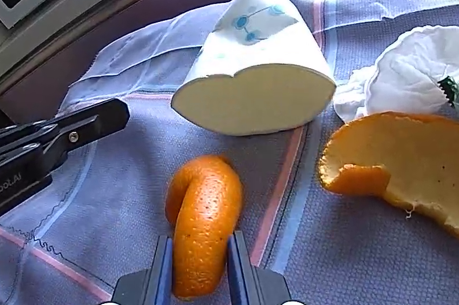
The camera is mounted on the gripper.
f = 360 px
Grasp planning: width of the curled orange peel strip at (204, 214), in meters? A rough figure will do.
Around 0.02 m, I'd say.
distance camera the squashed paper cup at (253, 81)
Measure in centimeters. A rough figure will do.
Around 16 cm.
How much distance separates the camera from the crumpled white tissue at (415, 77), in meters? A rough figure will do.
About 0.12 m from the camera.
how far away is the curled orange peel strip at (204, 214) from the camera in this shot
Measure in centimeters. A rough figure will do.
12 cm or so.
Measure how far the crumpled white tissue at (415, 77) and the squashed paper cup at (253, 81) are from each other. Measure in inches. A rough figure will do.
approx 3 in
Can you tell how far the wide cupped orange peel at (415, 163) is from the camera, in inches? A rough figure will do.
4 in.
